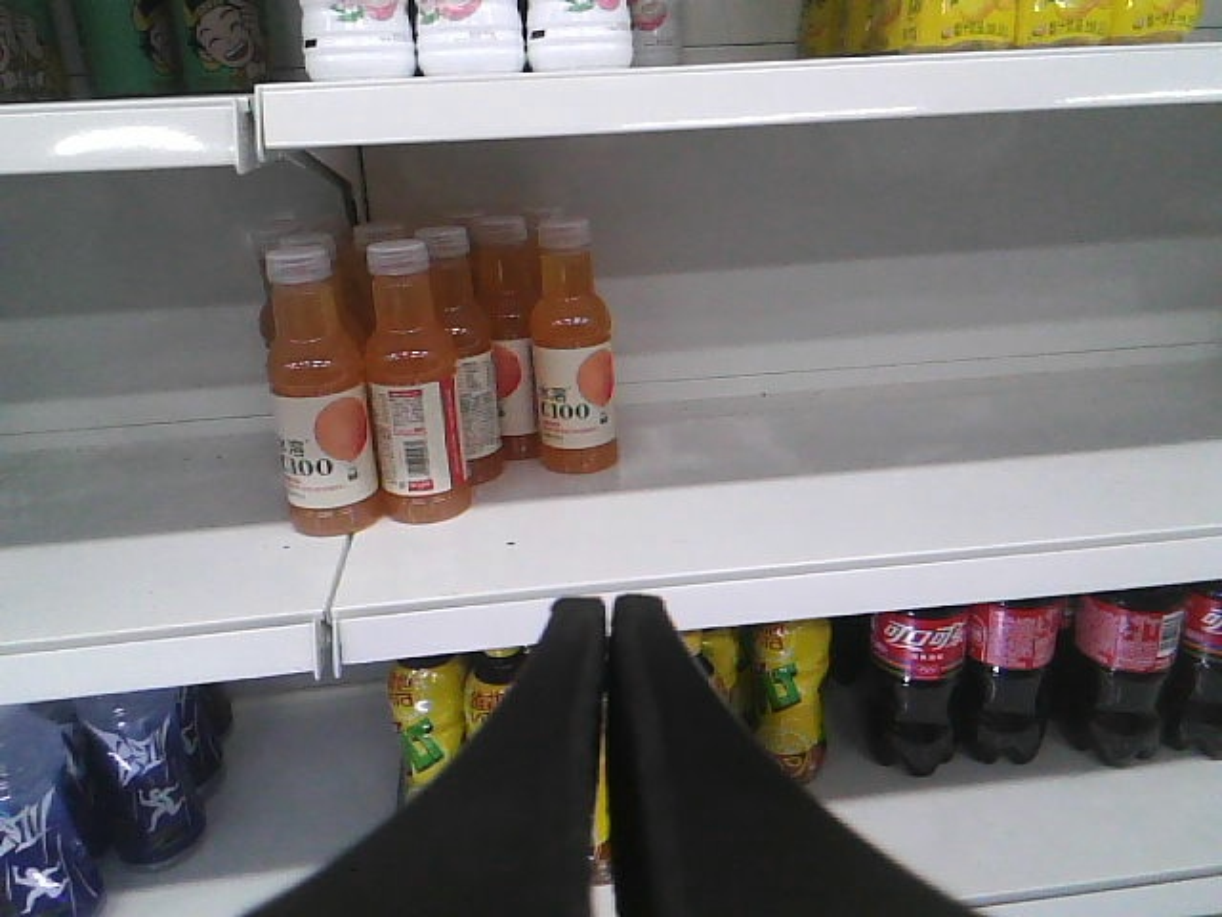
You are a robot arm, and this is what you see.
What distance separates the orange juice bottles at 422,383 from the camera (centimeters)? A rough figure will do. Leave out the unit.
65
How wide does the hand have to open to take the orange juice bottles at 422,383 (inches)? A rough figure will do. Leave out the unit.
2
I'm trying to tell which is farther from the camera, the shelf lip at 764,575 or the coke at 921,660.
coke
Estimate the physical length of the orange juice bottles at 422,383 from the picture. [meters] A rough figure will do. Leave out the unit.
0.20
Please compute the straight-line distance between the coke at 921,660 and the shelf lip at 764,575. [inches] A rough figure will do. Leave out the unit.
11
